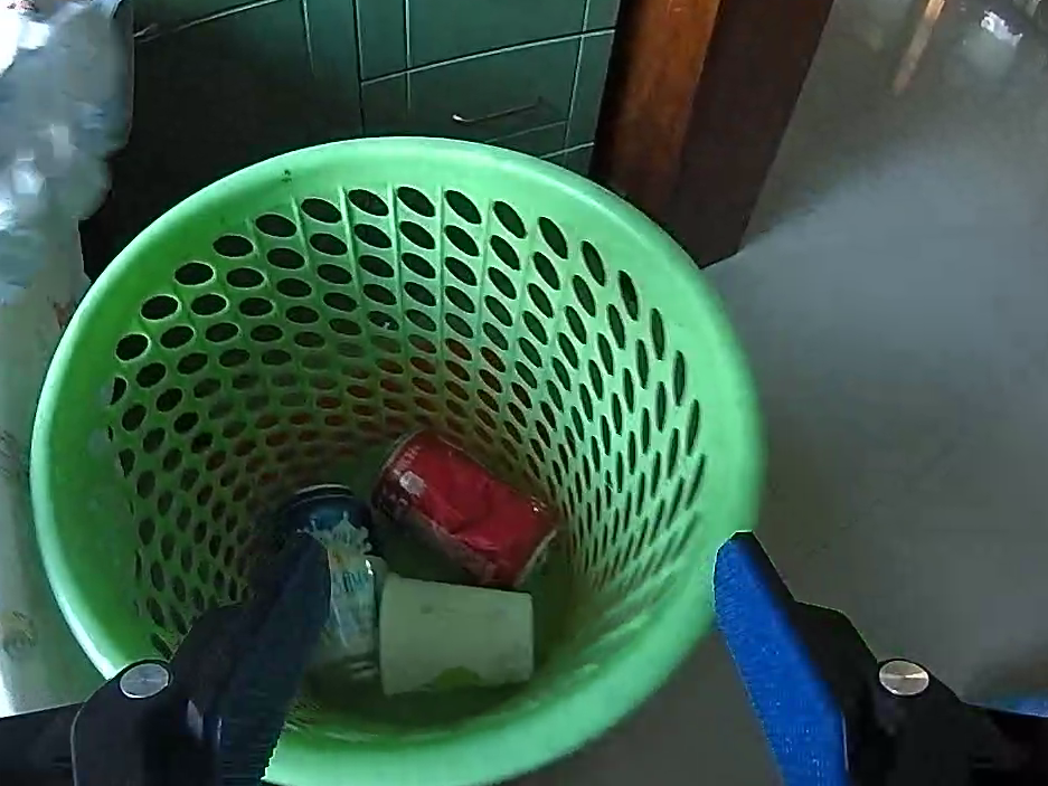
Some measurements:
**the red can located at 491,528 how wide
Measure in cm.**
Approximately 5.6 cm.

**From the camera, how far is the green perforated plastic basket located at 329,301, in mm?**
Approximately 361 mm.

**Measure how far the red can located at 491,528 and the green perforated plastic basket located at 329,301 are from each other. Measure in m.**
Approximately 0.163 m.

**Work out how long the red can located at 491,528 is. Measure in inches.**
Approximately 4.4 in.

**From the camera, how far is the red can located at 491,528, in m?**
Approximately 0.404 m.

